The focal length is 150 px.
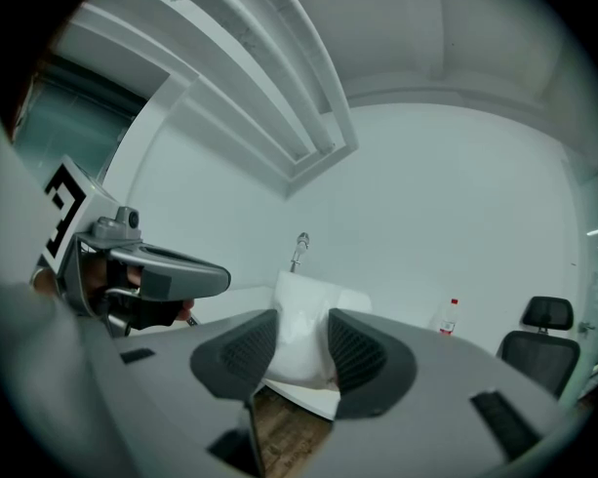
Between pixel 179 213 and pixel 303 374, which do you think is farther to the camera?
pixel 179 213

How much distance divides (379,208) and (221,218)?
2.944ft

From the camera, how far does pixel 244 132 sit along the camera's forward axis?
76.6cm

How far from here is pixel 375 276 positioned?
0.740 m

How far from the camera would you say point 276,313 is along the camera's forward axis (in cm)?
10.8

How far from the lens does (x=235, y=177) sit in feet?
2.558

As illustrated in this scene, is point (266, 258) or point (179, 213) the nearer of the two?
point (179, 213)

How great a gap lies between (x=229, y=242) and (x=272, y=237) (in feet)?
1.142

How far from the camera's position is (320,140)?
931 millimetres

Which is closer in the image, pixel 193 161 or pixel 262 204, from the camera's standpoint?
pixel 193 161

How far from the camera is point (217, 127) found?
0.625m

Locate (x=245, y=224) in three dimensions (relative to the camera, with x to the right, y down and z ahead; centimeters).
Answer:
(-33.3, -8.7, 88.0)

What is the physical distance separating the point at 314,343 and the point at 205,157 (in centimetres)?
86.6

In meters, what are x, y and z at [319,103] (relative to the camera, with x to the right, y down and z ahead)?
(0.202, -1.331, 1.137)

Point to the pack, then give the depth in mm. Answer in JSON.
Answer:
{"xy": [306, 309], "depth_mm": 113}

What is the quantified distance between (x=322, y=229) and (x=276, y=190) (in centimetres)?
45.6

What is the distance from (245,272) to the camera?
914mm

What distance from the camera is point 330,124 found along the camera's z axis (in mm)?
1087
